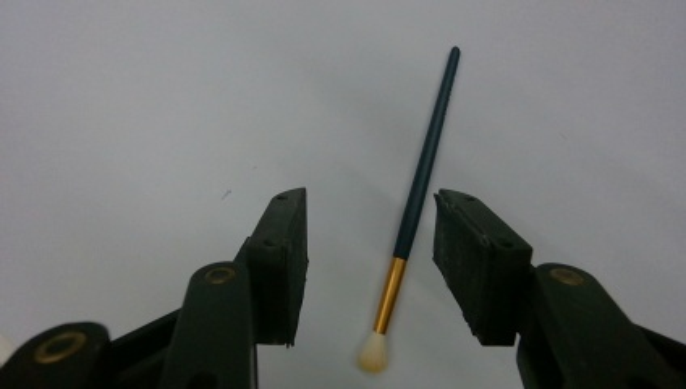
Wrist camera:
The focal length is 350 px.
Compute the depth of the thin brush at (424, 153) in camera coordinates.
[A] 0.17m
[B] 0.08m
A
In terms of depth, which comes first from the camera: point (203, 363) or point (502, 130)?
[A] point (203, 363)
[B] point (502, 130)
A
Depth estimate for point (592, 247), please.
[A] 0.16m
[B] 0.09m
A
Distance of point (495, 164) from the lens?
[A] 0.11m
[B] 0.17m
B
